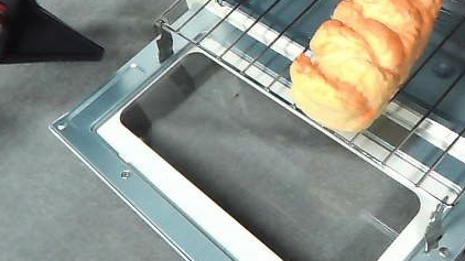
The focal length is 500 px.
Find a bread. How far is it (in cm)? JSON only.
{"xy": [366, 50], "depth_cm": 27.2}
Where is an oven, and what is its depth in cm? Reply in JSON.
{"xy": [302, 218], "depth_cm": 36.6}
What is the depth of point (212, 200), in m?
0.352
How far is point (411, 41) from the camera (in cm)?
27.8
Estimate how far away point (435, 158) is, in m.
0.325
